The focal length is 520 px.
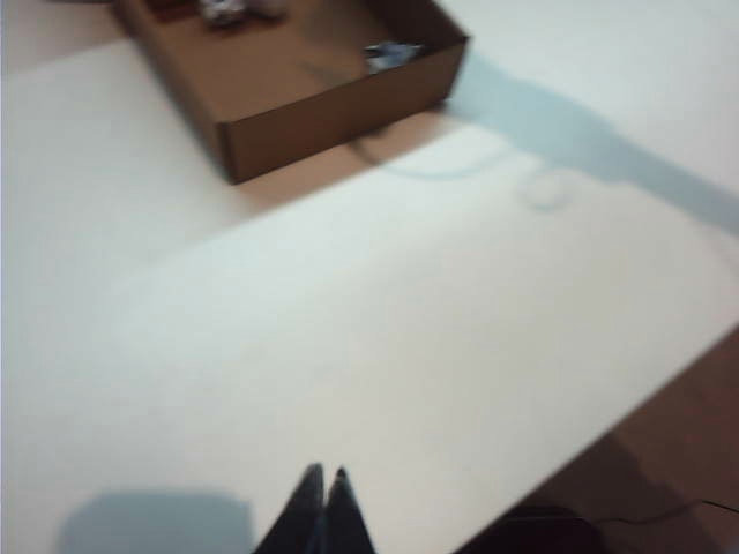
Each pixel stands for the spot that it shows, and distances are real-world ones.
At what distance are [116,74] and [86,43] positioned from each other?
0.138 ft

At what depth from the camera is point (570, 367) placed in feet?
1.184

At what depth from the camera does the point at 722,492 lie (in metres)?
1.090

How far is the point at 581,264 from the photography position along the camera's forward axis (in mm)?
400

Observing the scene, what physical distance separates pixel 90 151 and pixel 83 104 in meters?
0.045

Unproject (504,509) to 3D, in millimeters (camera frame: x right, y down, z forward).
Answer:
(74, 138, 313)

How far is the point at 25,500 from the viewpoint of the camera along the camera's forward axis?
11.03 inches

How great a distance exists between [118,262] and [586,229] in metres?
0.343

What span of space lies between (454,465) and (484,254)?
15.3cm

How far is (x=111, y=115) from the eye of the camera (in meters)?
0.394

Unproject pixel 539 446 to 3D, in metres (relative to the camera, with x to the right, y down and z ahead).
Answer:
(0.102, 0.106, 0.333)

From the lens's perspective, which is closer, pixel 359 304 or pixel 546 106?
pixel 359 304

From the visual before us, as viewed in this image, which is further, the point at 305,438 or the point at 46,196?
the point at 46,196

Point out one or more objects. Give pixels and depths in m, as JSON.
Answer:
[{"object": "box", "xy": [334, 110], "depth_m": 0.375}]

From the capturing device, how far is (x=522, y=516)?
0.974 m

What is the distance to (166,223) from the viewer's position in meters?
0.363

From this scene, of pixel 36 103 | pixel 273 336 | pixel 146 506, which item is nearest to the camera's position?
pixel 146 506

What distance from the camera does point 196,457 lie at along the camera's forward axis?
0.989ft
